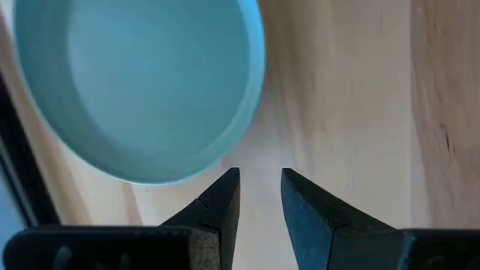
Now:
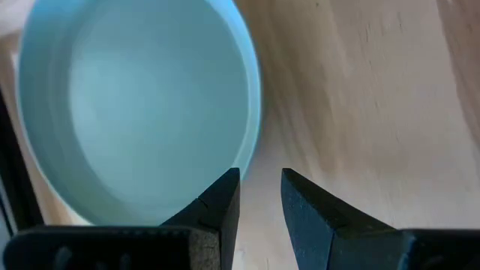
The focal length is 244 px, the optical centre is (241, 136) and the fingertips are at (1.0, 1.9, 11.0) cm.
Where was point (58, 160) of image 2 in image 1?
[59, 110]
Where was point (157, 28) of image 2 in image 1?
out of view
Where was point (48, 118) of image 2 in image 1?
[47, 68]
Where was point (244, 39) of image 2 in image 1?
[252, 14]
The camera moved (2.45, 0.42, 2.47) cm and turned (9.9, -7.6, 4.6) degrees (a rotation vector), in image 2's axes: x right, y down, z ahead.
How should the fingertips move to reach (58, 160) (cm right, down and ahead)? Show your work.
Same point in image 1: (59, 110)
Lens distortion: small
Without the rotation = (59, 110) rotated by (-9.9, 7.6, -4.6) degrees = (105, 165)
Parallax in x = 105 - 58 = 47 px
Pixels from centre = 105 - 241 = -136 px
Depth = (focal length × move right - pixels from centre × move ahead) / parallax = (244 × 2.45 - (-136) × 2.47) / 47 = (597.8 - (-335.92)) / 47 = 933.72 / 47 = 19.9 cm
Right of the camera ≈ -15.2 cm
Down from the camera ≈ 1.9 cm
Offset = (right, down, depth) - fingertips = (-15.2, 1.9, 19.9) - (1.0, 1.9, 11.0) = (-16.2, 0.0, 8.9) cm
Would closing now pinch that exact spot? no
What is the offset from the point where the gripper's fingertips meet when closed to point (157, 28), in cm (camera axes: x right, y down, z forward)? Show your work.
Same point in image 1: out of view, so can't triangulate
Depth ≈ 16.1 cm
Right of the camera ≈ -5.6 cm
Down from the camera ≈ -7.3 cm
Offset = (right, down, depth) - fingertips = (-5.6, -7.3, 16.1) - (1.0, 1.9, 11.0) = (-6.6, -9.2, 5.1) cm
Would closing now pinch that exact spot? no
